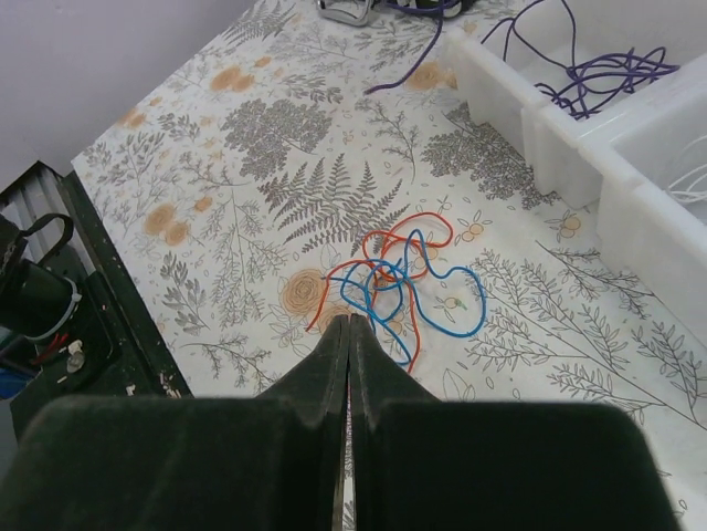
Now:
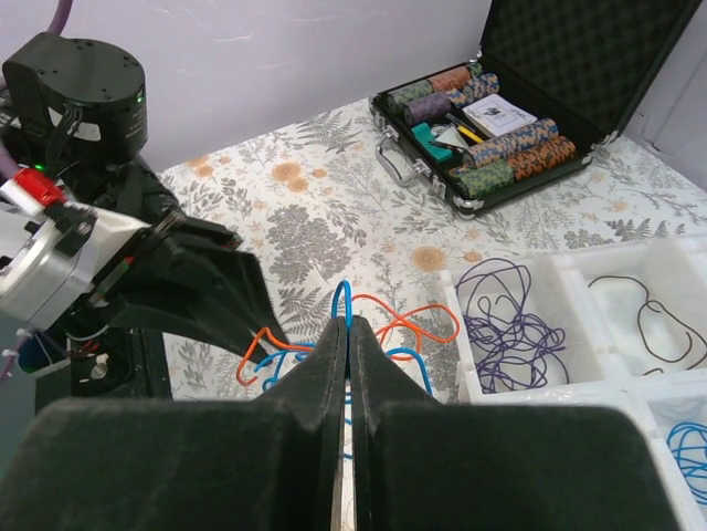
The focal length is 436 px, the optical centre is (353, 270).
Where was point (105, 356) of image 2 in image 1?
[78, 343]
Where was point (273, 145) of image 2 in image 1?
[203, 63]
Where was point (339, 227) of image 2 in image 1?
[305, 97]
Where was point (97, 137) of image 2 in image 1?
moved
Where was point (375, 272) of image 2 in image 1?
[366, 118]
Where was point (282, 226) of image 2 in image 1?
[239, 127]
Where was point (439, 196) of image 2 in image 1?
[410, 13]
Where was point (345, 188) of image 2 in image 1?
[297, 60]
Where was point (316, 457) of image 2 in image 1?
on the gripper
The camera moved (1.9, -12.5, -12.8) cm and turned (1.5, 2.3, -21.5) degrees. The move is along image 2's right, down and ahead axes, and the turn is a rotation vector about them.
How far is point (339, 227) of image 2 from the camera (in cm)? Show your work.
In image 1: (305, 97)
Lens distortion: small
Corrected for the turn = (305, 97) rotated by (-1.5, -2.3, 21.5) degrees = (352, 101)
Disparity in y = 101 − 227 = -126 px
Pixels from centre = 101 − 270 = -169 px
Depth = (focal length × move down − pixels from centre × move ahead) / disparity = (436 × (-12.5) − (-169) × (-12.8)) / (-126) = (-5450 − 2163.2) / (-126) = -7613.2 / (-126) = 60.4 cm
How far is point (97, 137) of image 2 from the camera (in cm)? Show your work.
In image 1: it moved, so can't triangulate
Depth ≈ 25.0 cm
